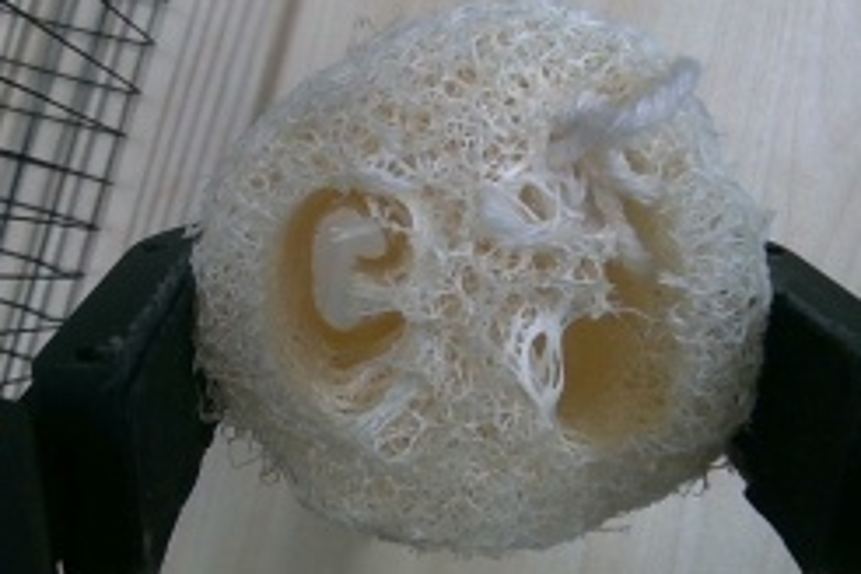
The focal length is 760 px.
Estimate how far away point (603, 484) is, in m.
0.081
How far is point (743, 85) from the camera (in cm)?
20.2
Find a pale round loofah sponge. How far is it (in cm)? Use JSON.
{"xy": [481, 257], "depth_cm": 7.8}
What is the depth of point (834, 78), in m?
0.201
